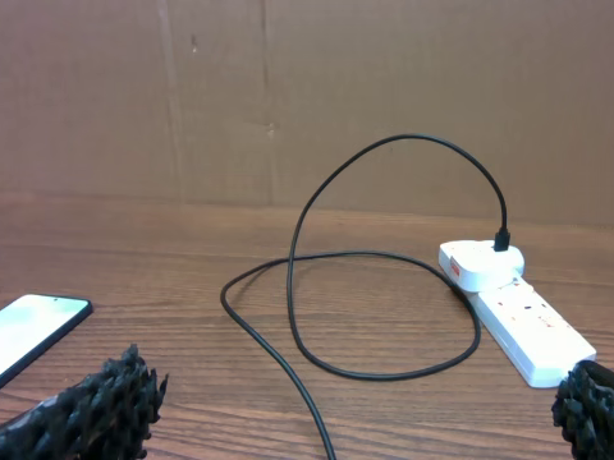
In the photo, does the phone appear to the left of the hand? Reply YES or NO.
YES
If the end effector travels 100 mm straight along where it's pointed, does it stop short of the phone? Reply YES or NO.
YES
